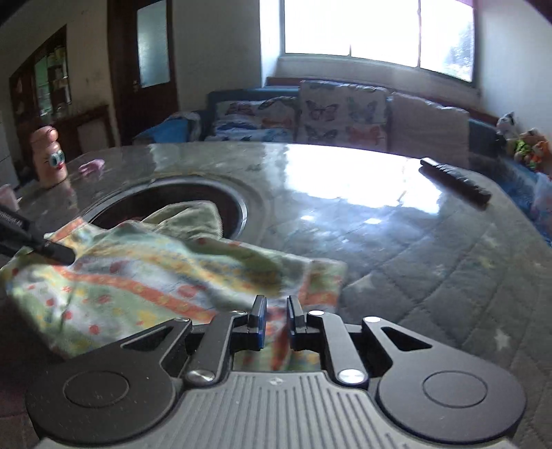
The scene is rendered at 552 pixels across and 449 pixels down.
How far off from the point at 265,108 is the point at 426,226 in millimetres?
1638

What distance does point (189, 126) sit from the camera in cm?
160.9

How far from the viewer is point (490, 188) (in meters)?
0.377

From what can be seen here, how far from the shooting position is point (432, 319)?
0.168 m

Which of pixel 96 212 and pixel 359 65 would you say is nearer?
pixel 96 212

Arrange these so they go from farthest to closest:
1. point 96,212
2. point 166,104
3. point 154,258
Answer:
point 166,104
point 96,212
point 154,258

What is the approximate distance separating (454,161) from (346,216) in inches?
63.00

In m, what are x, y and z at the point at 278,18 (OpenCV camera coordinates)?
(0.031, -2.203, 1.860)

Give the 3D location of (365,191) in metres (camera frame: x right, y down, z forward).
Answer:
(0.127, -0.067, 0.342)

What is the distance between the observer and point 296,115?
161.3cm

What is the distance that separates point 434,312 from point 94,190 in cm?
53.8

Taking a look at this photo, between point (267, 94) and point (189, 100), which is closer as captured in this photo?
point (267, 94)

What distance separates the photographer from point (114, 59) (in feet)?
5.837

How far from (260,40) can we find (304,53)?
75.7 cm

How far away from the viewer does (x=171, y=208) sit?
28.4 cm

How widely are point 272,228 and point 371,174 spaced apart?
226 millimetres

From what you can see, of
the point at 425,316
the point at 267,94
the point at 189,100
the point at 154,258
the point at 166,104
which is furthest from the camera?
the point at 166,104

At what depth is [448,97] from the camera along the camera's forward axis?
182.0cm

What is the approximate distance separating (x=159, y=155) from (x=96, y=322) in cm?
46.2

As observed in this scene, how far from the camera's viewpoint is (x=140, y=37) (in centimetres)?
182.7

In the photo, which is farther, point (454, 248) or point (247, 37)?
point (247, 37)

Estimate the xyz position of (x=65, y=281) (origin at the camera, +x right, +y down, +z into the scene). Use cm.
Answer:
(-19.5, 3.9, 17.6)

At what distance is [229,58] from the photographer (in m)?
1.644
